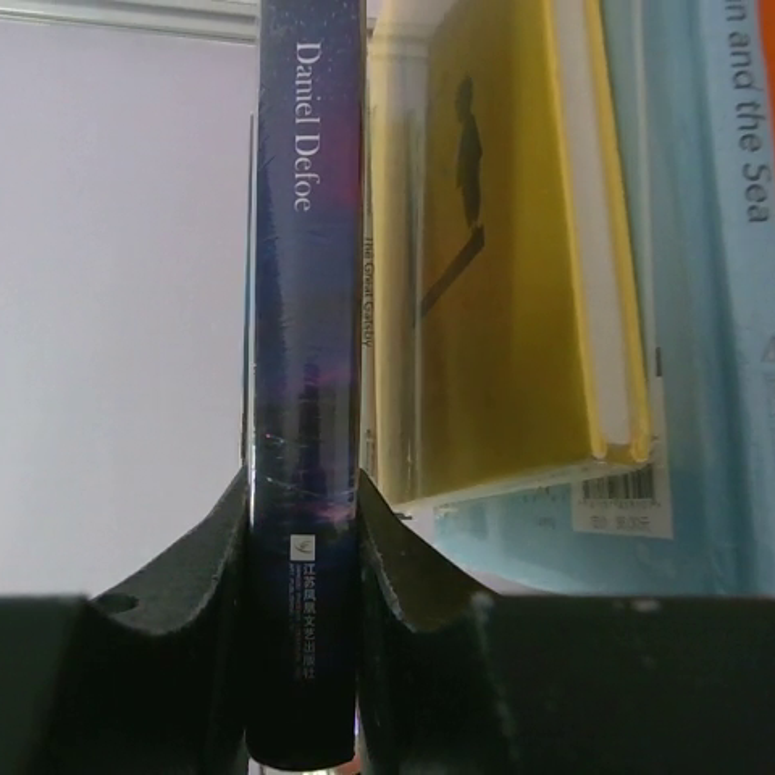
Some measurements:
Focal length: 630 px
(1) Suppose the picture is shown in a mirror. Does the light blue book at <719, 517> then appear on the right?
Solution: no
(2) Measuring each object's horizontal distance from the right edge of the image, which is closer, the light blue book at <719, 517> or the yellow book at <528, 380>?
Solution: the light blue book
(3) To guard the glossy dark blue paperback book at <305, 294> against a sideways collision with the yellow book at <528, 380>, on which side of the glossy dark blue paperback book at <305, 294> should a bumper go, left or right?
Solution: right
